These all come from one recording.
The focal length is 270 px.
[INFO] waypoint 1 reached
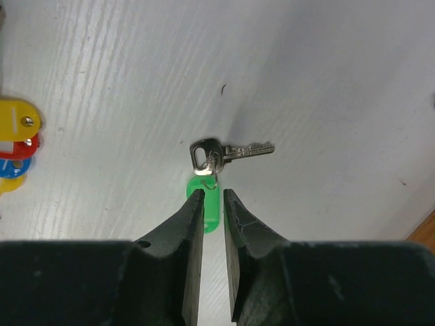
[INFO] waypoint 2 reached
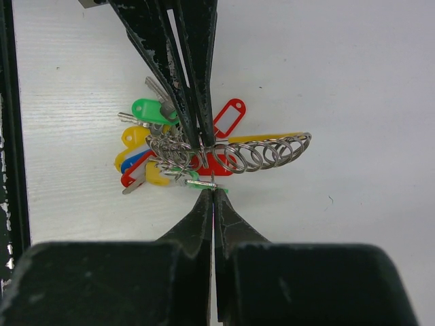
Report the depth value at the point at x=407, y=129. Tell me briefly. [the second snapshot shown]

About 13.2 inches.

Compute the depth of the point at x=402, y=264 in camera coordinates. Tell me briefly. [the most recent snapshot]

12.7 inches or so.

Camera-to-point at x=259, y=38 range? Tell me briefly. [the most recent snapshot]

Maybe 11.6 inches.

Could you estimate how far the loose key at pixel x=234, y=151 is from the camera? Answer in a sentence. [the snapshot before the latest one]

It's roughly 6.5 inches from the lens.

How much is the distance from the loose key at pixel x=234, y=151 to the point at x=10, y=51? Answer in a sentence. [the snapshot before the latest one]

It comes to 5.1 inches.

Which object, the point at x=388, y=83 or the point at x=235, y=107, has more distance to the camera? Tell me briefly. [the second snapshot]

the point at x=388, y=83

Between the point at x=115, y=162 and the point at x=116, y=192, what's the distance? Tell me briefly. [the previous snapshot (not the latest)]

About 0.8 inches apart.

